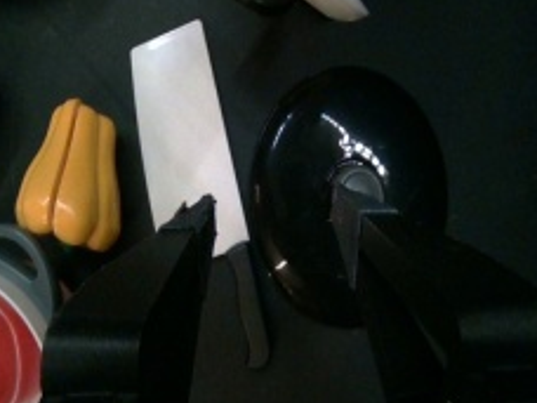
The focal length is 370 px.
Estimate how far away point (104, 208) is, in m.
0.190
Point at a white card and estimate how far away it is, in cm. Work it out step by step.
Pixel: (189, 111)
Edges: (142, 151), (225, 133)
Size in the image = √((225 − 142)² + (151 − 133)²) = 85 px
True size ≈ 4.9 cm
Depth = focal length × true size ÷ size in the image = 370 × 4.9 ÷ 85 = 21.3 cm
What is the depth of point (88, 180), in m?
0.186
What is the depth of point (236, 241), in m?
0.211
